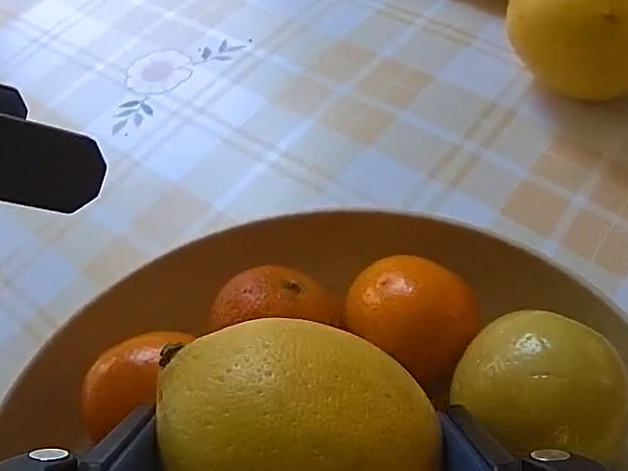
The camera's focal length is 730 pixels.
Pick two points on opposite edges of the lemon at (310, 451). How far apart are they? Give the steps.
Physical size ≈ 4.9 cm
Opposite edges: (160, 451), (440, 451)
Size in pixels = 440 − 160 = 280 px
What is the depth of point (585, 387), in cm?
15.6
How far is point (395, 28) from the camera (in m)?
0.317
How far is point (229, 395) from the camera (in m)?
0.118
